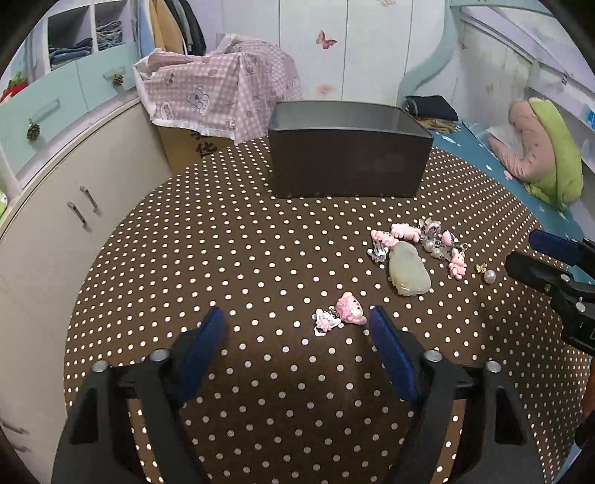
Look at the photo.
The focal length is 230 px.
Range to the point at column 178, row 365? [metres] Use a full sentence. The camera sees the point at column 178, row 365 at a depth of 0.067 metres.
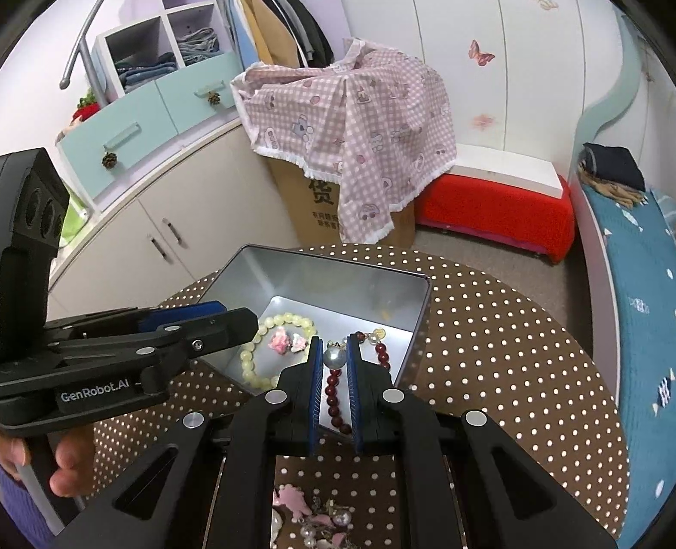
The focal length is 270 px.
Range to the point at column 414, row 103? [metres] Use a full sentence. The camera sees the point at column 414, row 103 at a depth of 0.793 metres.
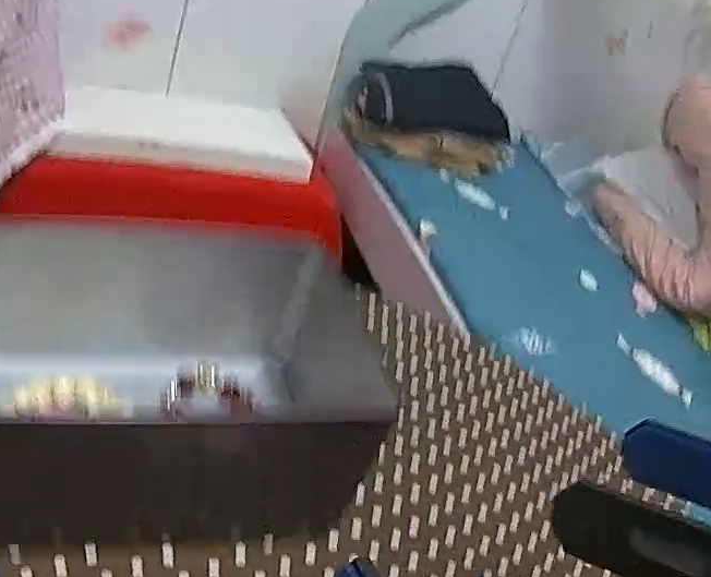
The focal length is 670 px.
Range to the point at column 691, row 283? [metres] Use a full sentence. The camera sees the point at column 691, row 283 at a depth of 1.287 metres.
